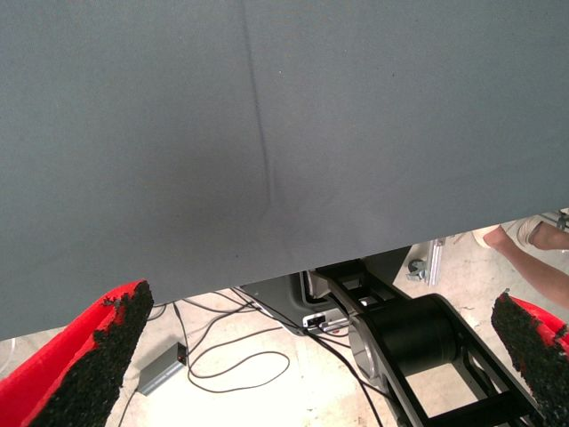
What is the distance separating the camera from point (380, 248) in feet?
1.010

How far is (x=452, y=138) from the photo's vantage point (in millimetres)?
283

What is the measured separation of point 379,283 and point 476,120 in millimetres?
590

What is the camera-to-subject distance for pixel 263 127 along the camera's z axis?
0.241m

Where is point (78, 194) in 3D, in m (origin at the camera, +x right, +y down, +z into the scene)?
(-0.141, -0.016, 0.229)

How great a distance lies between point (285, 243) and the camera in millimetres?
283

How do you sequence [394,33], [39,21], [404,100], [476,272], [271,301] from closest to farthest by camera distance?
[39,21]
[394,33]
[404,100]
[271,301]
[476,272]

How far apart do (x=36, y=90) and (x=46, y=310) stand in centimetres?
15.6

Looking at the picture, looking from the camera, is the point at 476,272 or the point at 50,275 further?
the point at 476,272

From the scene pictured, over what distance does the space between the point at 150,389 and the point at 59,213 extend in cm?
140.9

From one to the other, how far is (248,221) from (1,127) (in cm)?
16.3

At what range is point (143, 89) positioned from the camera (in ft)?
0.699

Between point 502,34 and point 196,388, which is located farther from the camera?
point 196,388

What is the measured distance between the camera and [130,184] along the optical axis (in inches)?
9.21

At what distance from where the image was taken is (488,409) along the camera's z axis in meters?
0.459

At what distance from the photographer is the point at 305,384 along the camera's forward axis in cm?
174.0

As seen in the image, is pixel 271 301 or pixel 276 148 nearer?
pixel 276 148

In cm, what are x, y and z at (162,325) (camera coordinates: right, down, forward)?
(-51.1, 42.6, 137.7)

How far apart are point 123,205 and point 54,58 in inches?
3.74

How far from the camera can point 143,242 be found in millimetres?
252

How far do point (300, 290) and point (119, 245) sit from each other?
2.634ft

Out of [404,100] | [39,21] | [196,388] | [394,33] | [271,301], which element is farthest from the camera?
[196,388]

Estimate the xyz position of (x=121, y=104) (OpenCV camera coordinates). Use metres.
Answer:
(-0.105, -0.070, 0.213)
